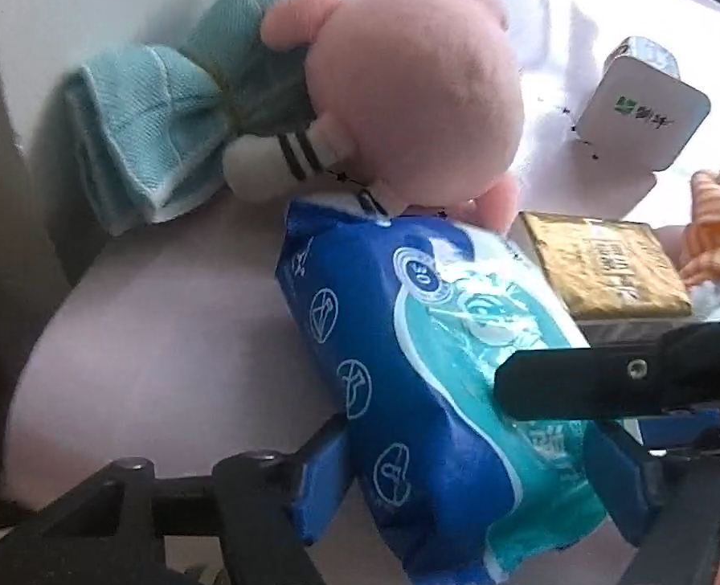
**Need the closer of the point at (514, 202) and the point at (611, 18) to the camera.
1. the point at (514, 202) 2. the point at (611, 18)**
1

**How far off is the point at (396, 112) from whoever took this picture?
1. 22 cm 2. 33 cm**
1

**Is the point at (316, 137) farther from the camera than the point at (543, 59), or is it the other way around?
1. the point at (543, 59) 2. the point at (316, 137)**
1

